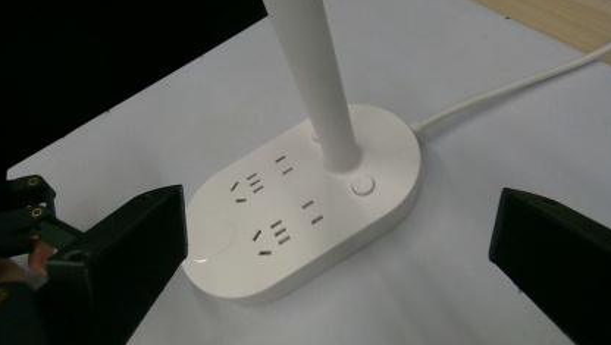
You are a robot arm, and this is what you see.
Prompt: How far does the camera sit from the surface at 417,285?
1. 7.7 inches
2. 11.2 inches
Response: 1

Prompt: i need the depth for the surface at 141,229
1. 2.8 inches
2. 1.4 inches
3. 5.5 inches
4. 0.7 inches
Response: 1

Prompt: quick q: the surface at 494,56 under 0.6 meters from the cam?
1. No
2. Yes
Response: 2

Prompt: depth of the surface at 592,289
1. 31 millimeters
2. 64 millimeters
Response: 2

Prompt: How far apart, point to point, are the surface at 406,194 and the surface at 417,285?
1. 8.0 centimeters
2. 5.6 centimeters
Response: 2

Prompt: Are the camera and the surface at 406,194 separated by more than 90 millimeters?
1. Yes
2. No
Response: 1

